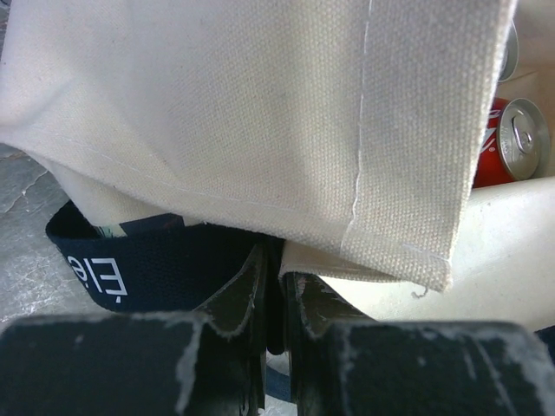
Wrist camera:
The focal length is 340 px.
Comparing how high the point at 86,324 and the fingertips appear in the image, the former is lower.
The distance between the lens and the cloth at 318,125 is 0.083 meters.
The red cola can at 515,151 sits 0.160 meters from the gripper's fingertips.
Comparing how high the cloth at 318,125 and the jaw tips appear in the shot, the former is higher.
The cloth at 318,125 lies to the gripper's right.
